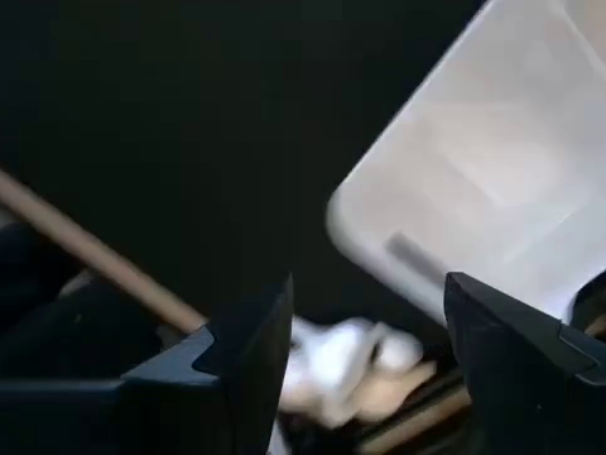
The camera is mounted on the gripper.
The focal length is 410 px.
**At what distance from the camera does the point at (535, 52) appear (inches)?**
Estimated at 8.1 in.

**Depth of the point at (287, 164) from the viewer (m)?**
0.282 m or so.

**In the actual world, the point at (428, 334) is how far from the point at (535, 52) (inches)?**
Just about 8.3 in.

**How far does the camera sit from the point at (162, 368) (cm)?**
Looks like 6.2 cm.

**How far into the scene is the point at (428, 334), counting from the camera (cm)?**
The depth is 31.9 cm.

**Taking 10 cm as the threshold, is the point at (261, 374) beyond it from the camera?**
Nope

